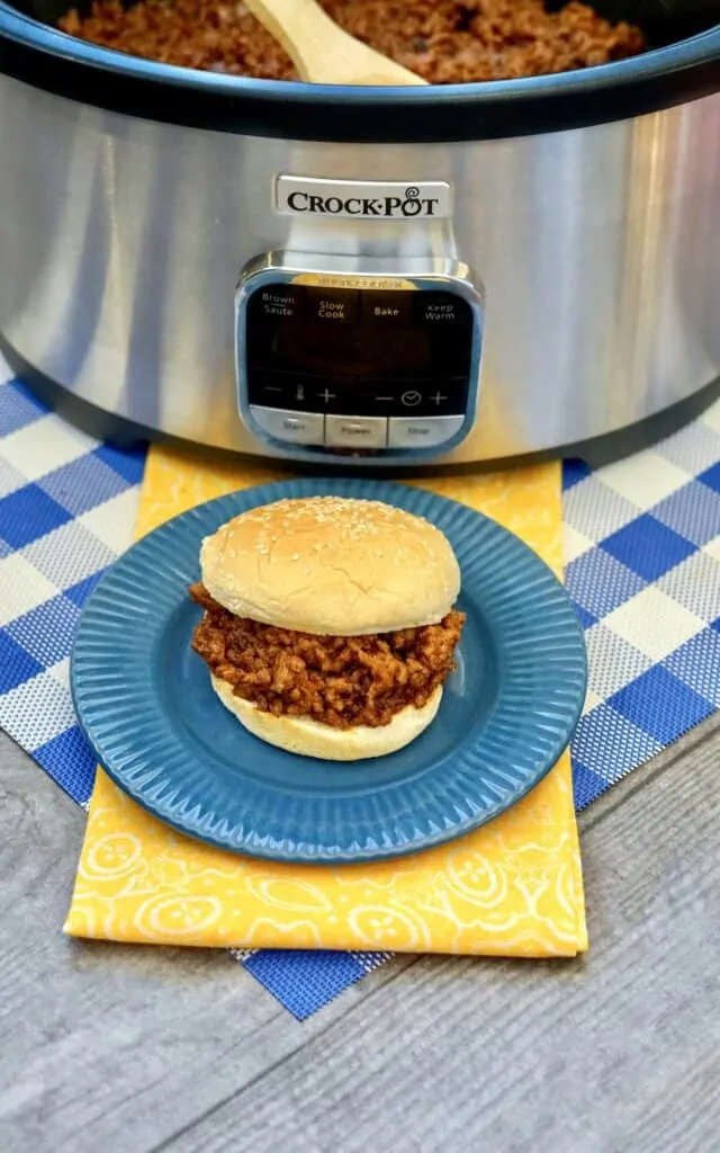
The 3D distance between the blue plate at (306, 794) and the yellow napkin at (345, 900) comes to 4.7 centimeters.
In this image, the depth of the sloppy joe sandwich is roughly 77.7 centimeters.
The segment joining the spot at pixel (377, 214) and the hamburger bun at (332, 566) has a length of 15.1 centimeters.
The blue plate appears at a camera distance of 77.5 centimeters.
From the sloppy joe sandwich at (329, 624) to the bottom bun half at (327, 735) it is 4.5 centimeters.
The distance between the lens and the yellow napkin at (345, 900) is 75.6 centimeters.
